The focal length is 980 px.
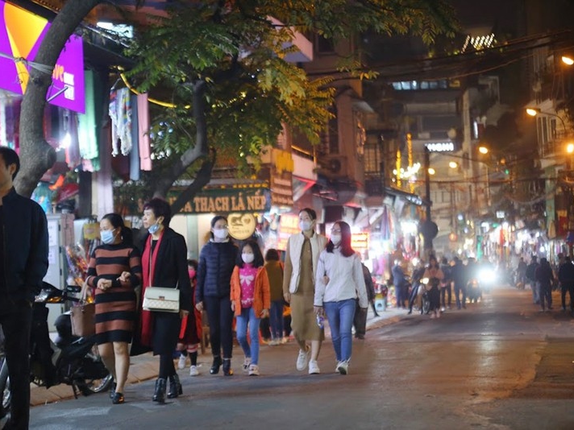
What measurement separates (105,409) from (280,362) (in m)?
5.90

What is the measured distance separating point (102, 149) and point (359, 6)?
5.32 m

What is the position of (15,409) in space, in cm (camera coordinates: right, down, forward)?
(-191, 137, 692)

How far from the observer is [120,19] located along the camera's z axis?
785 inches

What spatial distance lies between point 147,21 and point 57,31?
377 inches

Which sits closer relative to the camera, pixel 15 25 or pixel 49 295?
pixel 49 295

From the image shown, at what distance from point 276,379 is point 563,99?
1434 inches

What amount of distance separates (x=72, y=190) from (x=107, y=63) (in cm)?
313

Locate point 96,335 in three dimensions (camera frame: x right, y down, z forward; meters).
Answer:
(-2.04, 1.29, 10.52)

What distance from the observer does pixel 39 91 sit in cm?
1124

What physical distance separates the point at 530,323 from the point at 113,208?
12.6 m

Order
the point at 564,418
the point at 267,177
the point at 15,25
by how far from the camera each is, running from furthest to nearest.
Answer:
the point at 267,177 → the point at 15,25 → the point at 564,418

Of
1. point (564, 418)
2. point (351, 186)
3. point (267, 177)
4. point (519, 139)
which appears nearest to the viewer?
point (564, 418)

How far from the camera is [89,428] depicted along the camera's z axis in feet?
28.4

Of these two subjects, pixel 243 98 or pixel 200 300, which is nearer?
pixel 200 300

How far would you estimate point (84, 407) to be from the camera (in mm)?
10288

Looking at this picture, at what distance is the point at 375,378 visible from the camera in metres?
12.1

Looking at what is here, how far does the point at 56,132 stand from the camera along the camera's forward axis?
1621cm

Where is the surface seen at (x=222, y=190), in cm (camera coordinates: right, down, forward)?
(-166, -63, 2509)

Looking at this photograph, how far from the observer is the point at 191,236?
28.6 m

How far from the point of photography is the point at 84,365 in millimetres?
11445

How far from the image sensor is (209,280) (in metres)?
13.4

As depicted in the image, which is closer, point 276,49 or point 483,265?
point 276,49
